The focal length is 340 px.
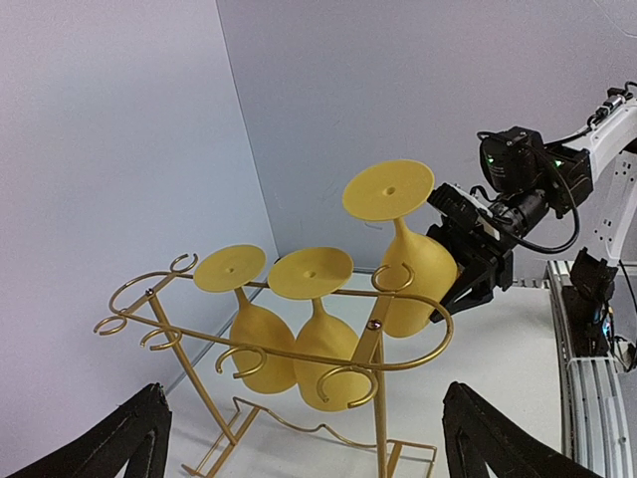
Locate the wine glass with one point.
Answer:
(417, 281)

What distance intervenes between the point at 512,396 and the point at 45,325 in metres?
0.76

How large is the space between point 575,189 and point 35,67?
0.75 m

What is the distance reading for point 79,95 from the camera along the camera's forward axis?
0.44 metres

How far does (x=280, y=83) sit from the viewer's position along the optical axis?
2.443 feet

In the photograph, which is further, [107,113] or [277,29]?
[277,29]

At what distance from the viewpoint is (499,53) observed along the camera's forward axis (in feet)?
1.72

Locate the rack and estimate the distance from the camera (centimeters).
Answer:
(376, 344), 20.8 centimeters

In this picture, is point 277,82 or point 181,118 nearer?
point 181,118

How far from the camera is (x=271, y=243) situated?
0.98 metres

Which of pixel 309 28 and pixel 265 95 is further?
pixel 265 95

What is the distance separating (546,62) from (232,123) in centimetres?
72.4

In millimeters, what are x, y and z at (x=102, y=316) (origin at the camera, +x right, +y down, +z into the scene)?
(-363, 146, 504)

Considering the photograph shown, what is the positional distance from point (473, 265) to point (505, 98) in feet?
1.50

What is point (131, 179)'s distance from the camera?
55.7 cm

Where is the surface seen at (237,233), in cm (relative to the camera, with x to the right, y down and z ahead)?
(-18.1, 0.2, 83.9)

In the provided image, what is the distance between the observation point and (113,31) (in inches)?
18.61

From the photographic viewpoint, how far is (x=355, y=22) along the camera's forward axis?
23.88 inches

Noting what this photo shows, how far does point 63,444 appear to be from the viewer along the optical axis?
39.5 cm
